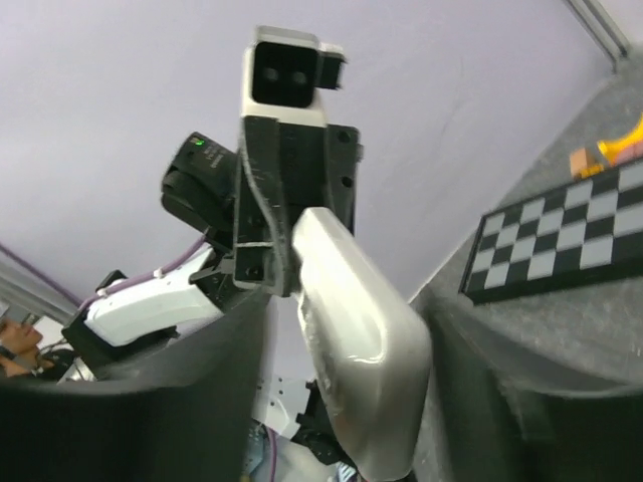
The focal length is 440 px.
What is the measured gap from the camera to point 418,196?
830 millimetres

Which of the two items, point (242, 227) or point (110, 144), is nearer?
point (242, 227)

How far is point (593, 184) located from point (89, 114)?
0.770m

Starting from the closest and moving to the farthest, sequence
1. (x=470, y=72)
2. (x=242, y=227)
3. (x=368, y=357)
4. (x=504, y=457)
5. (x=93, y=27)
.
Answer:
(x=504, y=457) → (x=368, y=357) → (x=242, y=227) → (x=93, y=27) → (x=470, y=72)

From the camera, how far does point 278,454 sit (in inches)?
22.76

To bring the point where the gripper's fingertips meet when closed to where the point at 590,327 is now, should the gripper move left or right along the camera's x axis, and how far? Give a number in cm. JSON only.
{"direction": "right", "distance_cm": 29.1}

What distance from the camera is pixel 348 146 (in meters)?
0.262

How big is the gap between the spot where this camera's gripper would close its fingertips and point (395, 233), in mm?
715

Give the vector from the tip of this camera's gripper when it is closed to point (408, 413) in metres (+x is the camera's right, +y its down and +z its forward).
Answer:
(0.013, 0.025, -0.044)

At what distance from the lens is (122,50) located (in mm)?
712

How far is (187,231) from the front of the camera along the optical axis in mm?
812

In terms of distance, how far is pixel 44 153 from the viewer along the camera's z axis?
750mm

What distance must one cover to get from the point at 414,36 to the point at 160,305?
0.604 metres

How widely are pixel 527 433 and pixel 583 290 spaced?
1.715 ft

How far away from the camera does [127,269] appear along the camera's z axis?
826 millimetres

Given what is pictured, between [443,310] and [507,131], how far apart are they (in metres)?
0.793

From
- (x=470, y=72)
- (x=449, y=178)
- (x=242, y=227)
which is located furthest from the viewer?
(x=449, y=178)

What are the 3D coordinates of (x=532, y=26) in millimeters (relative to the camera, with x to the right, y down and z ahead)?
(380, -385, 750)

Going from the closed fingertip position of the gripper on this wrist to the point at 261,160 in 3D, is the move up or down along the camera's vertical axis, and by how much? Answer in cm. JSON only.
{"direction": "up", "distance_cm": 6.2}

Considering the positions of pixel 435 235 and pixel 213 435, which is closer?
pixel 213 435

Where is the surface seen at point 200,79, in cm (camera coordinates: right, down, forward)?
(-19.9, -26.7, 73.4)

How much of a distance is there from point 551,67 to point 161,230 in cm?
77.7

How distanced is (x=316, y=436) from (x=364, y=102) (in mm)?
546

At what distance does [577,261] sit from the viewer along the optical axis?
0.485 meters

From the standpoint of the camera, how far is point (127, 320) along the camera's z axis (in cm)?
47.8

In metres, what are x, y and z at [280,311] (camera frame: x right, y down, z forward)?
(-0.080, 0.142, 0.880)
